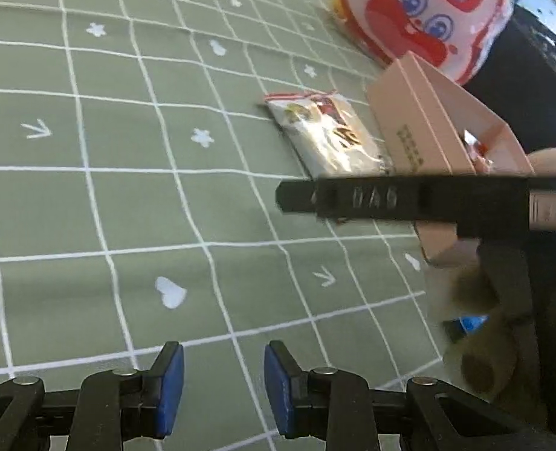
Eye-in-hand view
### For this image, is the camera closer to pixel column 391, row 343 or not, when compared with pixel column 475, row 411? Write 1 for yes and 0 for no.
0

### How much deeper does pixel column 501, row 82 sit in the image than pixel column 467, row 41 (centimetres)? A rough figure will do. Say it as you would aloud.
one hundred fifty-one centimetres

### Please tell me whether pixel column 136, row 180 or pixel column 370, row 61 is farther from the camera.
pixel column 370, row 61

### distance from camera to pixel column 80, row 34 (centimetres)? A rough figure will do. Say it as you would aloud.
twenty-six centimetres

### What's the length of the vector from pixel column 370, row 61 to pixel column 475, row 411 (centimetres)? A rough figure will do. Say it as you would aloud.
forty-nine centimetres

